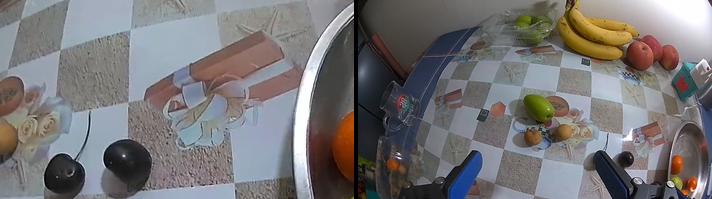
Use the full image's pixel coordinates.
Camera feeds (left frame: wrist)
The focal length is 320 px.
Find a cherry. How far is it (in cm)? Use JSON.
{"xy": [62, 173], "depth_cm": 19.2}
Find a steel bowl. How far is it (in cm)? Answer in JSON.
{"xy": [305, 108], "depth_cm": 14.8}
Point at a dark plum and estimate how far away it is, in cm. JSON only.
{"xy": [126, 160], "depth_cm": 17.7}
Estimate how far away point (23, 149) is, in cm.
23.2
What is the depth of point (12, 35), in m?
0.283
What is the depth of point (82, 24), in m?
0.251
